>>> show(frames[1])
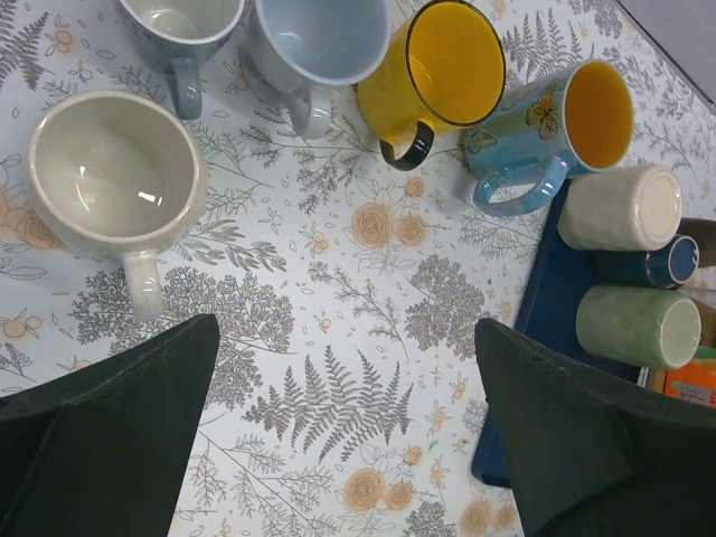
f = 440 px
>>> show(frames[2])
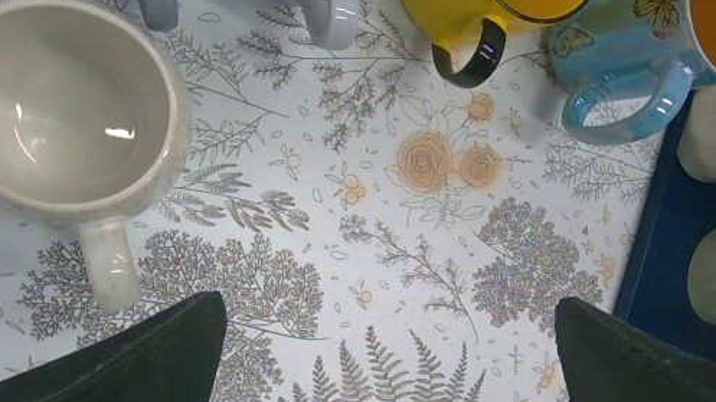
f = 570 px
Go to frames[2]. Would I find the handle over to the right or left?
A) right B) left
B
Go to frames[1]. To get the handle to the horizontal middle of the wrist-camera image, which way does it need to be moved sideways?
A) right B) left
A
